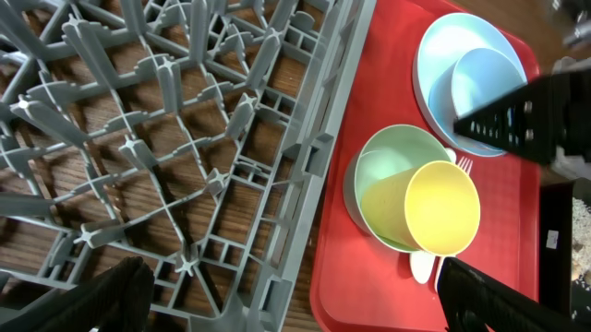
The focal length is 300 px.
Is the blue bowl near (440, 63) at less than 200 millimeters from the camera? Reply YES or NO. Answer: NO
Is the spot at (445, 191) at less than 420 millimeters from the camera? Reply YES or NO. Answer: YES
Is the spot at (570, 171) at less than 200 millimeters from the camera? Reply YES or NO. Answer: NO
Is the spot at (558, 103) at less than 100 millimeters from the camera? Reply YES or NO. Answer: NO
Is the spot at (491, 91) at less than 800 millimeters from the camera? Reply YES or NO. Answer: YES
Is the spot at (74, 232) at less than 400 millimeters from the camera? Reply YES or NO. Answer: YES
